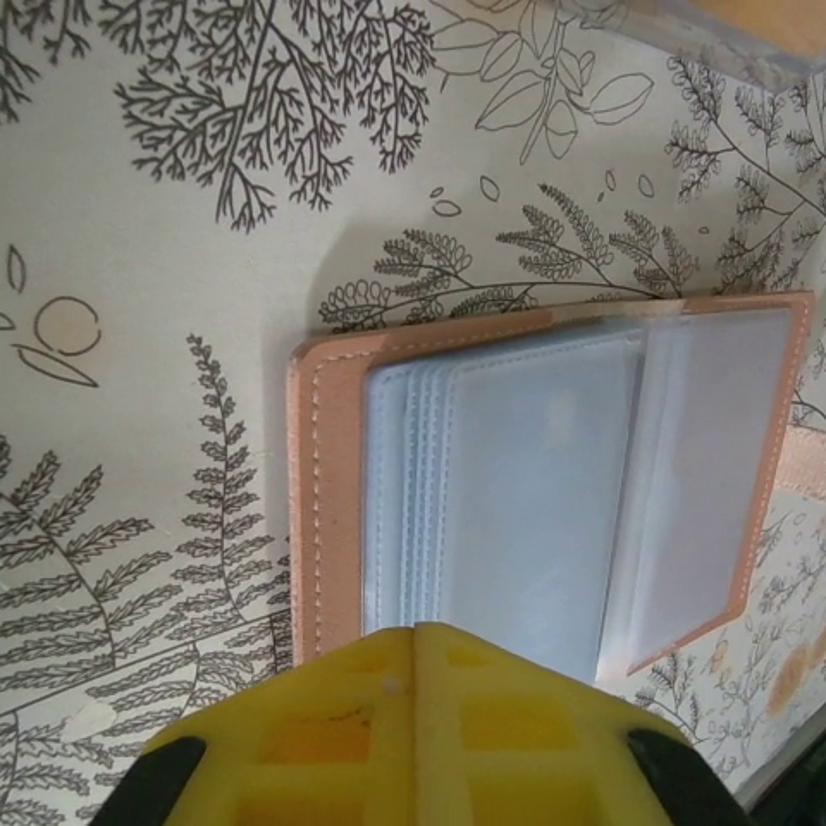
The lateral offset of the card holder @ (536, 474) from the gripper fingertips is 2 cm right.
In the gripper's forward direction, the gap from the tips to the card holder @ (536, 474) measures 4 cm.
